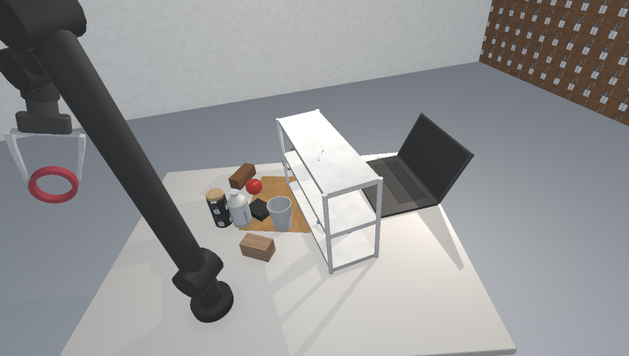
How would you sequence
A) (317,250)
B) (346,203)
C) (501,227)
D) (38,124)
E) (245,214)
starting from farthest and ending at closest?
(501,227) → (245,214) → (317,250) → (346,203) → (38,124)

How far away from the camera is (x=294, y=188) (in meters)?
1.266

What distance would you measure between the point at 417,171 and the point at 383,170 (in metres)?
0.133

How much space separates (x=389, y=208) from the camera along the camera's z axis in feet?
3.724

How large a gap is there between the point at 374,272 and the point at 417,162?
537 millimetres

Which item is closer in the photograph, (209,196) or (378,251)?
(378,251)

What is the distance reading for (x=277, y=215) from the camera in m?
1.039

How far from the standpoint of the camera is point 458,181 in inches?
105.40

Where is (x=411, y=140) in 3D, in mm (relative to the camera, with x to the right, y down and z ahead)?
(409, -158, 1335)

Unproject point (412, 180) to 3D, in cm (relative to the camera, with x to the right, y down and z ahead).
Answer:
(38.9, 1.0, 125.1)

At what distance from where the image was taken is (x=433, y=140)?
1215 millimetres

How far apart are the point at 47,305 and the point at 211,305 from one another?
1.919 metres

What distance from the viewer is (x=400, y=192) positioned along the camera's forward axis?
1.200m

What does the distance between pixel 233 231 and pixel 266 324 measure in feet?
1.272

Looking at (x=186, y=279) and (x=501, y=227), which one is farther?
(x=501, y=227)

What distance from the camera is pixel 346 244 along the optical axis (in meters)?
1.013

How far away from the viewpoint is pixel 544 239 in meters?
2.115
